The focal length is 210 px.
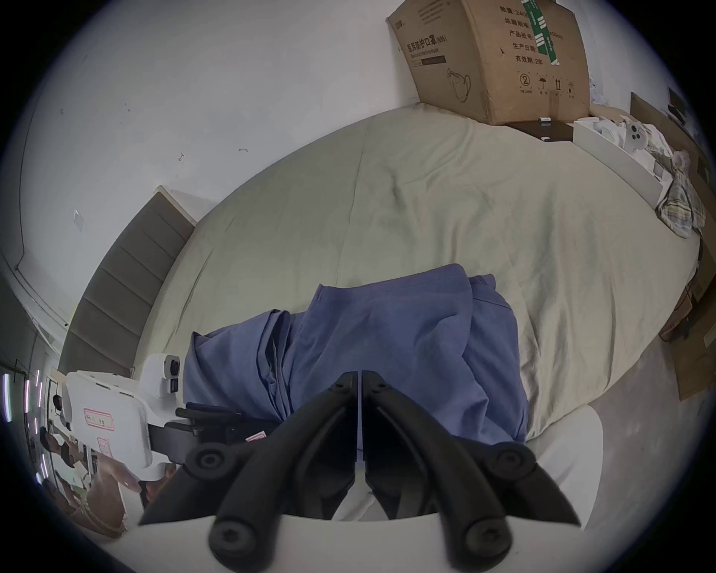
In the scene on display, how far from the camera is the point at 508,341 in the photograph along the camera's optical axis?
0.510ft

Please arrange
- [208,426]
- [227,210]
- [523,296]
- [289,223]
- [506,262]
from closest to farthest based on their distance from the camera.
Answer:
[208,426]
[523,296]
[506,262]
[289,223]
[227,210]

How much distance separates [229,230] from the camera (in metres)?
0.60

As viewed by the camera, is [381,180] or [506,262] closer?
[506,262]

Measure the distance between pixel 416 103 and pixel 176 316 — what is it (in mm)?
1282

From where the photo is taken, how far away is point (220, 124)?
710mm

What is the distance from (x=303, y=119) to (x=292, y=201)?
0.67m

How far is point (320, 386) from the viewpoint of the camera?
0.20 meters

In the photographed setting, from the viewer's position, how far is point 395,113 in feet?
2.33

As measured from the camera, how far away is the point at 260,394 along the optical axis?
212mm

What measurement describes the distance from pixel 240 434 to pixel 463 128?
73.7cm

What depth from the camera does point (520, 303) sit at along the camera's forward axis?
0.17 metres

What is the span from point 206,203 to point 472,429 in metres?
1.50

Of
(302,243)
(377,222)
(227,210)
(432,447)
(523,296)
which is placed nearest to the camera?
(432,447)

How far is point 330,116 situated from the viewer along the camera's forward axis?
2.642 feet

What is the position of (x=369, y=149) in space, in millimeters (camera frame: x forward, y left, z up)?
(511, -31, 383)

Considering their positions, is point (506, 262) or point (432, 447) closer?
point (432, 447)

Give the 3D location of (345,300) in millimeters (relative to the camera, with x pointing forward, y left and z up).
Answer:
(243, 15, -16)

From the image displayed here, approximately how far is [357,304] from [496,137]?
51.6 centimetres

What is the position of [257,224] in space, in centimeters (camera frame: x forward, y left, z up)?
(50.8, 26.8, 16.5)

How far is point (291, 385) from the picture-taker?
0.21 m

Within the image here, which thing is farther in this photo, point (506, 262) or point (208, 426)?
point (506, 262)

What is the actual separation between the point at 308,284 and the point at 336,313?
0.08 metres
